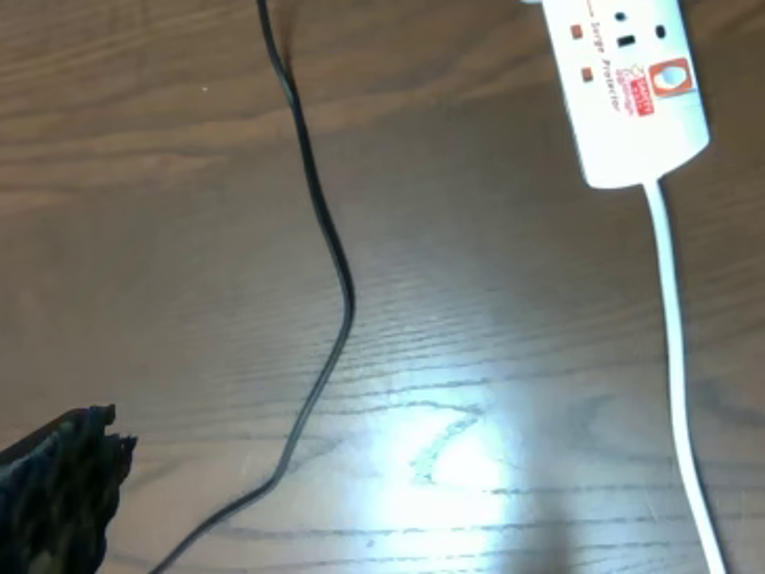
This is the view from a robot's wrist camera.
Question: Give the sideways, vertical and forward/back distances from the fingertips to the narrow white red-marked power strip at (x=613, y=9).
a) right 3.6 inches; up 0.6 inches; forward 10.8 inches
b) left 3.6 inches; up 0.6 inches; forward 10.8 inches
Answer: a)

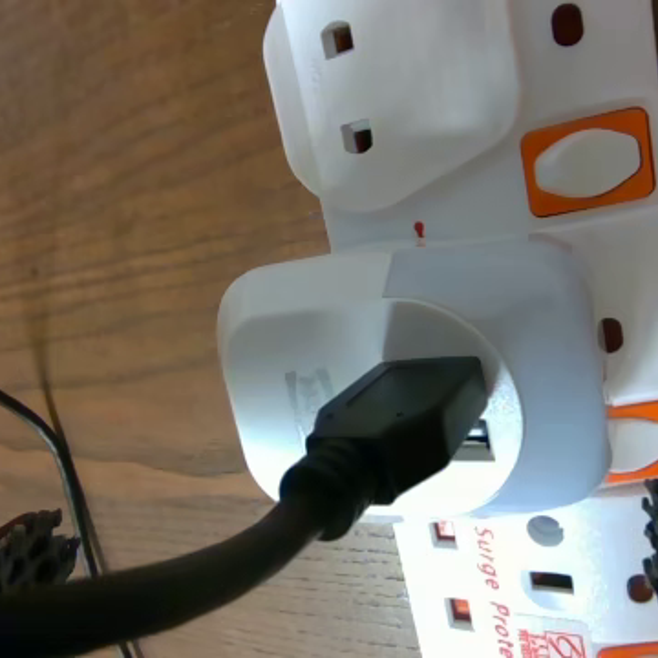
Question: Give the sideways, vertical and forward/back distances from the fingertips to the white adapter at (x=487, y=313).
a) right 0.9 inches; up 1.5 inches; forward 0.2 inches
b) right 0.9 inches; down 1.5 inches; forward 0.2 inches
c) left 0.9 inches; up 1.5 inches; forward 0.2 inches
d) left 0.9 inches; down 1.5 inches; forward 0.2 inches
Answer: a)

